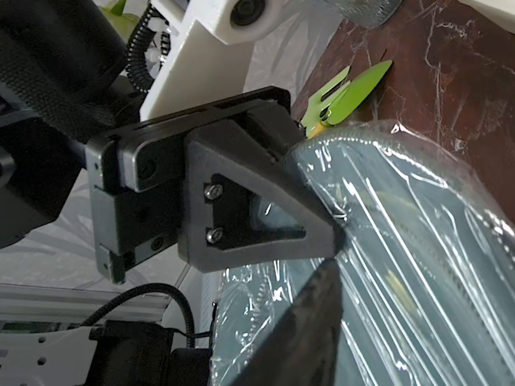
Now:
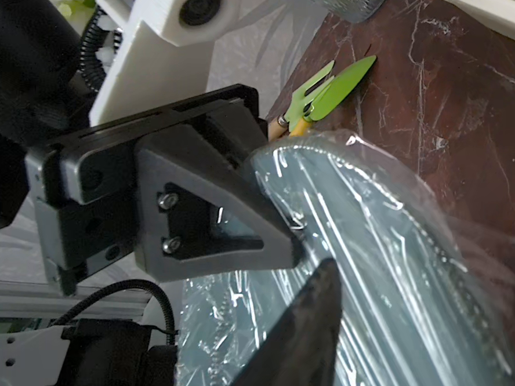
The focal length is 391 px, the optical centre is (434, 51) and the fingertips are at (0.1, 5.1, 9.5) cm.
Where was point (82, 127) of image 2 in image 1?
[132, 122]
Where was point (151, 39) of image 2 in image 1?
[204, 37]
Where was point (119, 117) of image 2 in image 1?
[166, 113]
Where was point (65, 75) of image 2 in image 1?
[110, 77]
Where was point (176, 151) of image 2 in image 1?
[223, 144]
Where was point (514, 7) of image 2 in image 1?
out of view
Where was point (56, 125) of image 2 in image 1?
[105, 122]
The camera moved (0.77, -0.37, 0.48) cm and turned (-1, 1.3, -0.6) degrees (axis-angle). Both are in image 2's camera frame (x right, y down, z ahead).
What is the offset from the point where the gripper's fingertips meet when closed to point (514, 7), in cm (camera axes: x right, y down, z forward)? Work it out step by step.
Match in image 1: out of view, so can't triangulate
Depth ~ 21.7 cm
Right of the camera ~ 4.5 cm
Down from the camera ~ -2.2 cm
From the fingertips = (right, down, depth) - fingertips = (4.5, -2.2, 21.7) - (0.1, 5.1, 9.5) = (4.4, -7.3, 12.2) cm
Between the fingers? no
